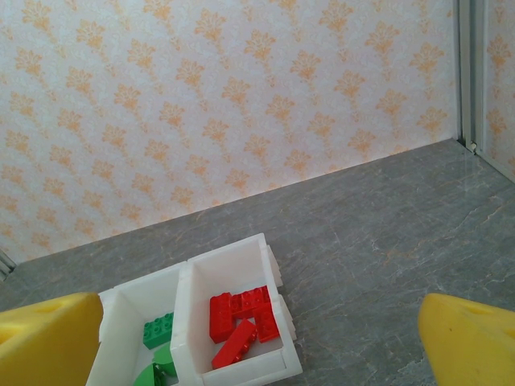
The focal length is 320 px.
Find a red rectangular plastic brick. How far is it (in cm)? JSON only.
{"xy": [236, 346], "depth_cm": 37.0}
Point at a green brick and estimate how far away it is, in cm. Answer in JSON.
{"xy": [158, 330], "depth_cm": 44.5}
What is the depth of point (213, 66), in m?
0.60
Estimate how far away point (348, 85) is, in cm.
60.9
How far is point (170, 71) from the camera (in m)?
0.60
